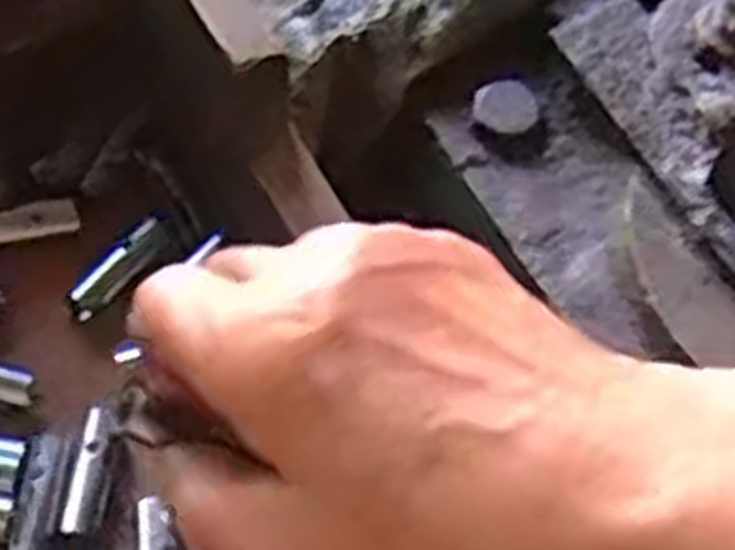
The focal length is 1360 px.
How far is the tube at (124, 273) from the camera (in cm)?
40.9
